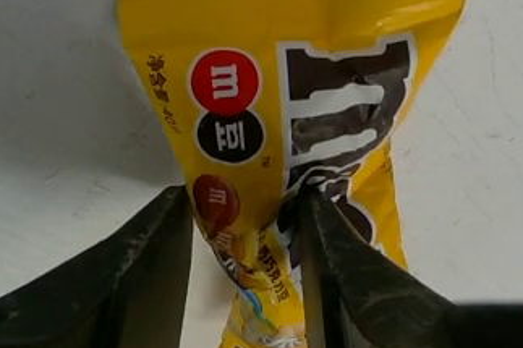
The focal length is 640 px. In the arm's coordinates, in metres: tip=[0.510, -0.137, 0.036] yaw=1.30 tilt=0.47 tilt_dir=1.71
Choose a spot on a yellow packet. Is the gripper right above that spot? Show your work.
Yellow packet: at (280, 75)
Going straight down, the gripper lands at: (243, 202)
Gap right in the picture ≈ 0.004 m
Gap up in the picture ≈ 0.041 m
Picture right, in the arm's axes = (cos(yaw), sin(yaw)) = (cos(1.30), sin(1.30)) = (0.267, 0.964)
Picture up, in the arm's axes = (-sin(yaw), cos(yaw)) = (-0.964, 0.267)
Move = gap right · picture right + gap up · picture up = 0.004 · (0.267, 0.964) + 0.041 · (-0.964, 0.267) = (-0.038, 0.015) m
Goal = tip + move = (0.510, -0.137) + (-0.038, 0.015) = (0.472, -0.122) m
Distance to move = √((-0.038)² + 0.015²) = 0.041 m
Lined up (within 0.02 m)? 0.041 ≥ 0.02, so no
